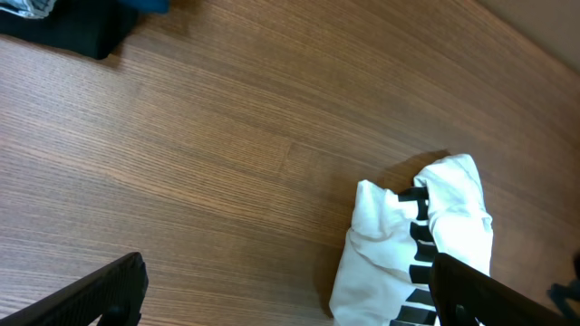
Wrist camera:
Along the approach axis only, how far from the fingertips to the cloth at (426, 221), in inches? Roughly 8.3 inches ahead of the tips.
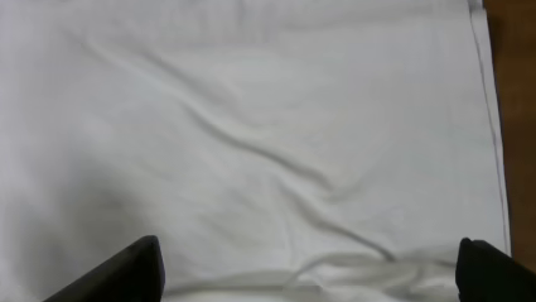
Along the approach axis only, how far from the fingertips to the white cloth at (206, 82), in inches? Roughly 10.0 inches ahead of the tips.
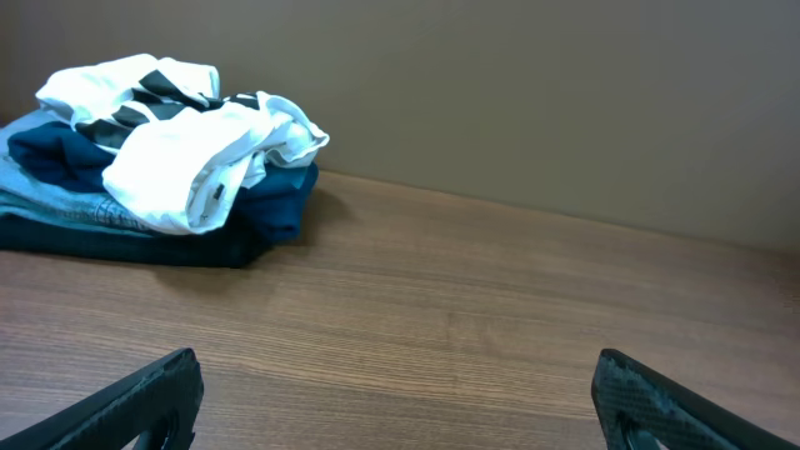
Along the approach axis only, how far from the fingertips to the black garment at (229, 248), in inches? Roughly 9.9 inches ahead of the tips.
